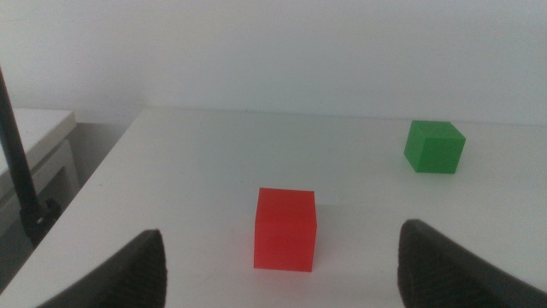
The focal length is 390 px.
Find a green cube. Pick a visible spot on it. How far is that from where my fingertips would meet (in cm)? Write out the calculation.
Where the fingertips would meet: pixel (286, 255), depth ≈ 11.9 cm
Green cube: pixel (434, 146), depth ≈ 48.2 cm
Forward = object depth − fingertip depth = 48.2 − 11.9 = 36.3 cm
Right of the fingertips ≈ 19.6 cm
Down from the fingertips ≈ -4.0 cm
Distance = √(forward² + right² + down²) = √(36.3² + 19.6² + (-4.0)²) = 41.4 cm
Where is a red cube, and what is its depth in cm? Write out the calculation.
Pixel: (286, 230)
Opposite edges: (283, 269), (288, 190)
Size in the image = √((288 − 283)² + (269 − 190)²) = 79 px
Real size ≈ 7.0 cm
Distance = focal length × real size ÷ size in the image = 390 × 7.0 ÷ 79 = 34.6 cm
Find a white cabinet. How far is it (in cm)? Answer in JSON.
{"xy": [38, 146], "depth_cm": 51.1}
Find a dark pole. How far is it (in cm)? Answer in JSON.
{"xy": [18, 162], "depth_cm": 42.9}
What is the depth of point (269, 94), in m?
0.629
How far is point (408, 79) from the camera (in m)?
0.626
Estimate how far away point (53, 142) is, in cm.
54.7
